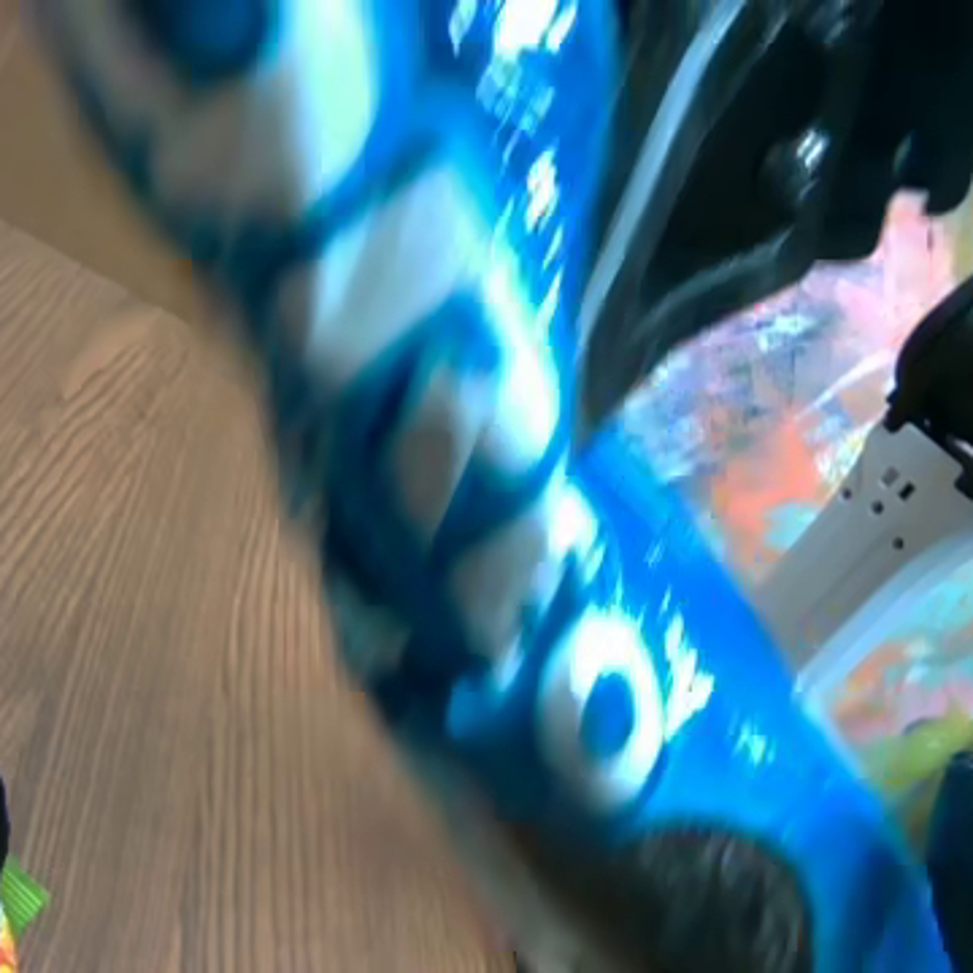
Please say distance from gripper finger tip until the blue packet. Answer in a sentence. From the fingertips, the distance to the blue packet comes to 0.069 m.
